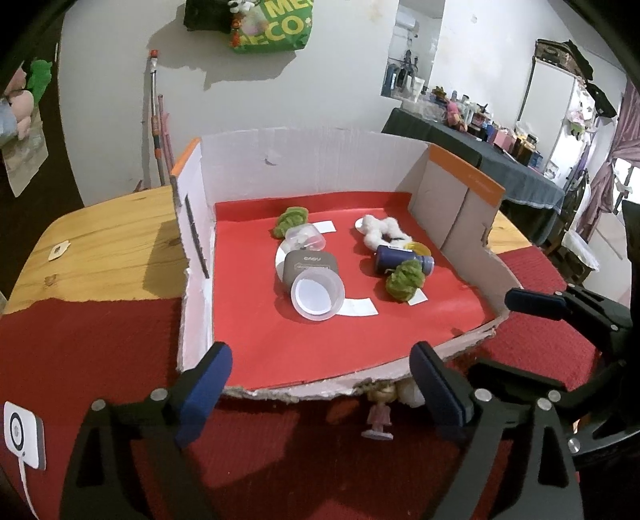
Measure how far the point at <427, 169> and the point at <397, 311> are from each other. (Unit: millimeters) around 202 mm
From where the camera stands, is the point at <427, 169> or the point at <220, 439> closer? the point at <220, 439>
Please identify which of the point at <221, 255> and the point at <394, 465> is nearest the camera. the point at <394, 465>
